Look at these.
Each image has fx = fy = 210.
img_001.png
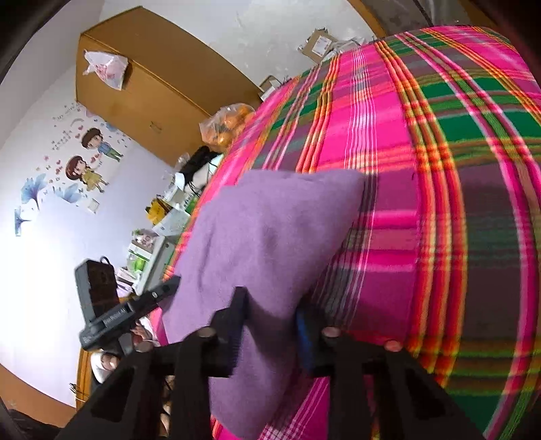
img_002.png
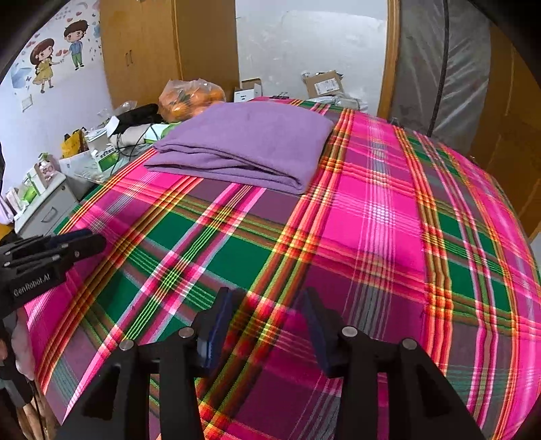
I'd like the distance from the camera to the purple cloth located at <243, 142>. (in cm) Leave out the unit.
20.6
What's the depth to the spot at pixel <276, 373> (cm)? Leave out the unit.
9.9
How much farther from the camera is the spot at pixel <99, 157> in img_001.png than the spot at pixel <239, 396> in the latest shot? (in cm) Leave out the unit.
109.4
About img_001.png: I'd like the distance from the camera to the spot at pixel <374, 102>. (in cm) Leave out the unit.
17.9
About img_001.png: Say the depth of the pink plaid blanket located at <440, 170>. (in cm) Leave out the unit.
9.8
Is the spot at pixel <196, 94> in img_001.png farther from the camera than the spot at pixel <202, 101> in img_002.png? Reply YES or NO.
YES
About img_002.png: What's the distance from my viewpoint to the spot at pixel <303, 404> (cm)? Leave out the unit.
8.6
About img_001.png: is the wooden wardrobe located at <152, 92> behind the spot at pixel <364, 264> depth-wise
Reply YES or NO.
YES
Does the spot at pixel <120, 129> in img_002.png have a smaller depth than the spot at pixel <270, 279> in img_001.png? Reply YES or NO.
NO
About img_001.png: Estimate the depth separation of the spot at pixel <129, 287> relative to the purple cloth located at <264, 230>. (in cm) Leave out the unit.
105.9
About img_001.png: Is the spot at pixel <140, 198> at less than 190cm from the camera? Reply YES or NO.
YES
